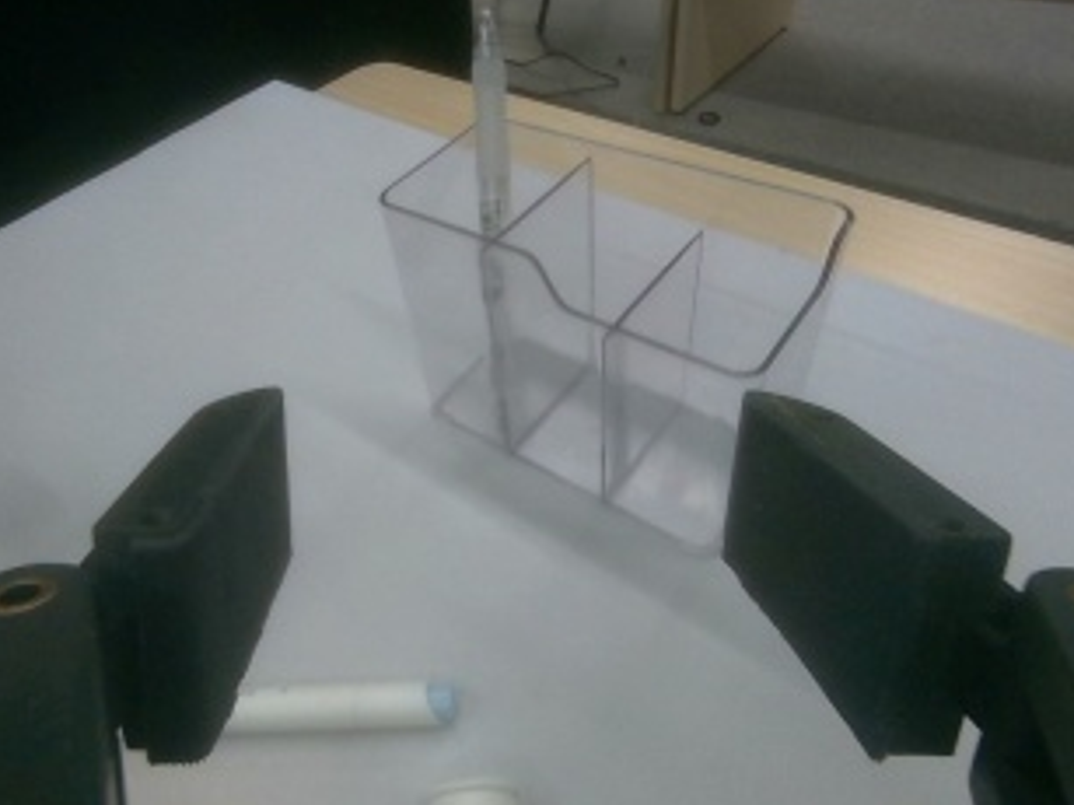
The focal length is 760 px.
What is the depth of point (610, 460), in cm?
25.2
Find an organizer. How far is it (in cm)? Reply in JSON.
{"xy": [690, 285], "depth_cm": 25.0}
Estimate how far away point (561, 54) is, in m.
2.028
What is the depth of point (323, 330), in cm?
36.1
